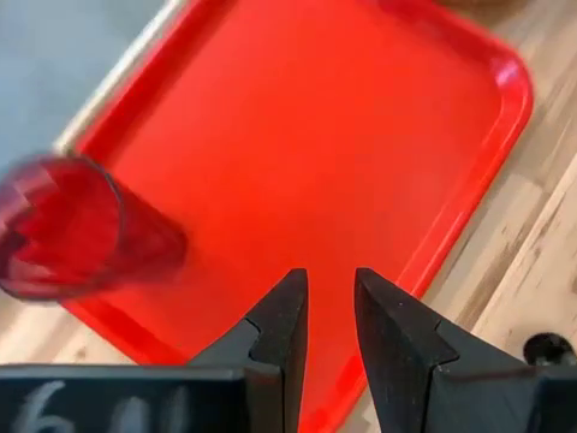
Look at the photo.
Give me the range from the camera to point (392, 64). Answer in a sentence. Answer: Point (392, 64) sits about 16.1 inches away.
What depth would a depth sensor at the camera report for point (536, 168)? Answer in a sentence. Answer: I'd estimate 15.1 inches.
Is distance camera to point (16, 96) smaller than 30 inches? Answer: No
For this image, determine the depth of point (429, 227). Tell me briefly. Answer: Roughly 14.8 inches from the viewpoint.
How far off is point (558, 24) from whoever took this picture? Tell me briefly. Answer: Looks like 16.1 inches.
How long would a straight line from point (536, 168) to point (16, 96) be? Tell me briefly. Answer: Best guess: 62.9 inches.
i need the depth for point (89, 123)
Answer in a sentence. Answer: The camera is 15.7 inches from point (89, 123).
